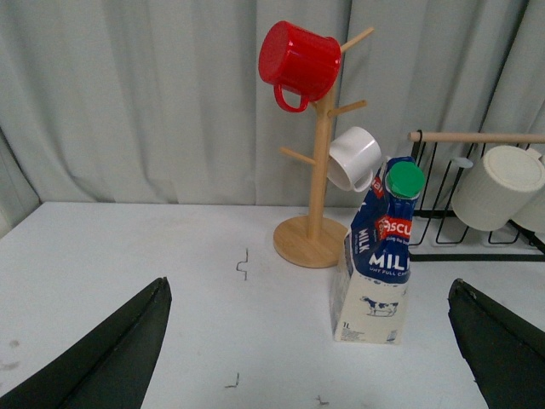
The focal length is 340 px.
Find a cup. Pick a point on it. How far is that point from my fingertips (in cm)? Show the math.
Where the fingertips would meet: at (302, 281), depth ≈ 10.2 cm
Cup: at (354, 152), depth ≈ 46.4 cm
Ahead = object depth - fingertip depth = 46.4 - 10.2 = 36.2 cm
Right of the fingertips ≈ 10.3 cm
Down from the fingertips ≈ -9.9 cm
Total distance = √(ahead² + right² + down²) = √(36.2² + 10.3² + (-9.9)²) = 38.9 cm
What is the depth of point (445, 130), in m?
0.54
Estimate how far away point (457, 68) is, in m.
0.49
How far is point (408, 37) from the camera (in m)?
0.45
